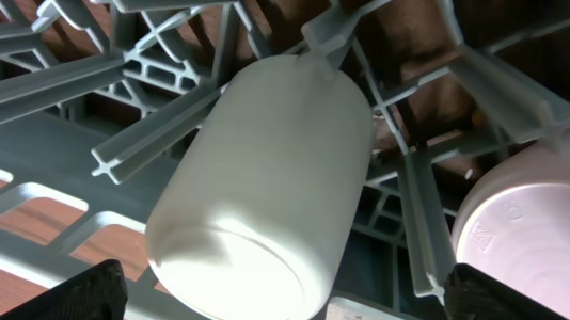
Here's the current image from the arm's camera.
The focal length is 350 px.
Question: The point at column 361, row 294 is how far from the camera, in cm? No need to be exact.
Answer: 15cm

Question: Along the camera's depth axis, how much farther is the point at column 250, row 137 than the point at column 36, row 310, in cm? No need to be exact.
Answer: 5cm

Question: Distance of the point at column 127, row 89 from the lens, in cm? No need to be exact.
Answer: 18cm

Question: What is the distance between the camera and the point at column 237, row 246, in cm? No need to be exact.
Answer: 10cm

